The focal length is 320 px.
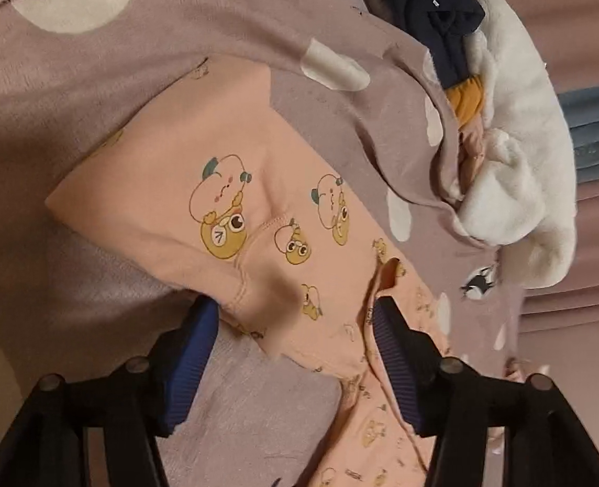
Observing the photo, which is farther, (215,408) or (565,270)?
(565,270)

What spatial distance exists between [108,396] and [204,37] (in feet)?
0.569

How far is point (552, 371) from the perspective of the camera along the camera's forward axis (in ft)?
3.939

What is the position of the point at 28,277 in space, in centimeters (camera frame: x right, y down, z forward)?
(-9.5, 1.4, 8.2)

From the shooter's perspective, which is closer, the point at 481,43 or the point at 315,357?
the point at 315,357

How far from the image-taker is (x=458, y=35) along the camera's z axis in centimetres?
37.9

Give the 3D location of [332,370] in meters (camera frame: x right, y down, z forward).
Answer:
(0.023, 0.089, 0.212)

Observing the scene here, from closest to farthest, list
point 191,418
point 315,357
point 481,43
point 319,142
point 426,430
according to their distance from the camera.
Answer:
point 426,430 < point 191,418 < point 315,357 < point 319,142 < point 481,43

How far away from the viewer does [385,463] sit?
0.865 ft

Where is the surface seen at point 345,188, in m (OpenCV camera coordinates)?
(0.036, -0.043, 0.247)

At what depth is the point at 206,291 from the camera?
133 millimetres

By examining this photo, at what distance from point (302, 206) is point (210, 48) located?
0.369ft

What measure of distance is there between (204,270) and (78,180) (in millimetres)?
64

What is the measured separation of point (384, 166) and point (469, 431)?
0.275 metres

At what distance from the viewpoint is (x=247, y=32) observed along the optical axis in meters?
0.165

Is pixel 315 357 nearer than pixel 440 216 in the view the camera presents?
Yes

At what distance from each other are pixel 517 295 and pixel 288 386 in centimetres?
118.1

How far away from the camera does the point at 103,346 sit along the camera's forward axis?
4.04 inches

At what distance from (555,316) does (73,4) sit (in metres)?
2.033

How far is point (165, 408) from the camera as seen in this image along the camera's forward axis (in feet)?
0.224

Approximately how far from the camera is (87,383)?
0.068m

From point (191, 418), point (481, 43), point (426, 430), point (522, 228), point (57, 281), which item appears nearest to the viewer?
point (426, 430)

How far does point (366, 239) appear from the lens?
26.9 centimetres
